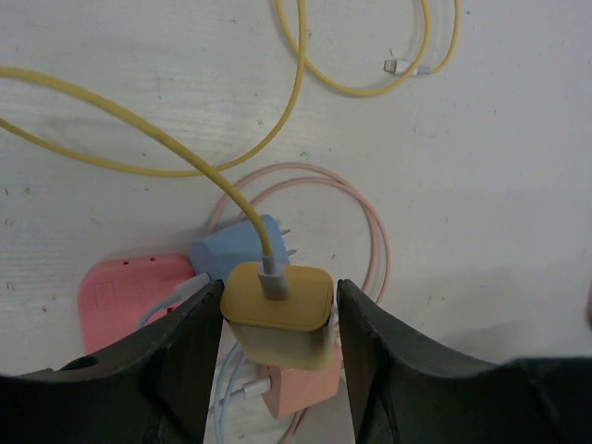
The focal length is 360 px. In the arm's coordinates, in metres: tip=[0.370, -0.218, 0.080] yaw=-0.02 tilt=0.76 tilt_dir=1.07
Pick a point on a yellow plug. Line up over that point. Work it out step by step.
Yellow plug: at (289, 332)
Where the gripper would land: (282, 284)
Offset right in the picture ≈ -0.005 m
Offset up in the picture ≈ -0.011 m
Picture right, in the arm's axes = (cos(yaw), sin(yaw)) = (cos(-0.02), sin(-0.02)) = (1.000, -0.020)
Picture up, in the arm's axes = (-sin(yaw), cos(yaw)) = (0.020, 1.000)
Move = offset right × picture right + offset up × picture up = -0.005 × (1.000, -0.020) + (-0.011) × (0.020, 1.000) = (-0.005, -0.011) m
New position = tip + move = (0.370, -0.218) + (-0.005, -0.011) = (0.365, -0.229) m
Distance to move = √((-0.005)² + (-0.011)²) = 0.012 m
Lined up before moving (within 0.02 m)? 0.012 < 0.02, so yes
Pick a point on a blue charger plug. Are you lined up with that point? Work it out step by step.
Blue charger plug: at (215, 254)
Where the gripper would land: (282, 284)
Offset right in the picture ≈ -0.019 m
Offset up in the picture ≈ 0.005 m
Picture right, in the arm's axes = (cos(yaw), sin(yaw)) = (cos(-0.02), sin(-0.02)) = (1.000, -0.020)
Picture up, in the arm's axes = (-sin(yaw), cos(yaw)) = (0.020, 1.000)
Move = offset right × picture right + offset up × picture up = -0.019 × (1.000, -0.020) + 0.005 × (0.020, 1.000) = (-0.019, 0.005) m
New position = tip + move = (0.370, -0.218) + (-0.019, 0.005) = (0.351, -0.213) m
Distance to move = √((-0.019)² + 0.005²) = 0.01965 m
Lined up (within 0.02 m)? 0.01965 < 0.02, so yes
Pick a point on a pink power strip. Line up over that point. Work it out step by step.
Pink power strip: at (117, 290)
Where the gripper would land: (282, 284)
Offset right in the picture ≈ -0.064 m
Offset up in the picture ≈ -0.013 m
Picture right, in the arm's axes = (cos(yaw), sin(yaw)) = (cos(-0.02), sin(-0.02)) = (1.000, -0.020)
Picture up, in the arm's axes = (-sin(yaw), cos(yaw)) = (0.020, 1.000)
Move = offset right × picture right + offset up × picture up = -0.064 × (1.000, -0.020) + (-0.013) × (0.020, 1.000) = (-0.064, -0.012) m
New position = tip + move = (0.370, -0.218) + (-0.064, -0.012) = (0.306, -0.230) m
Distance to move = √((-0.064)² + (-0.012)²) = 0.065 m
Lined up before moving (within 0.02 m)? 0.065 ≥ 0.02, so no
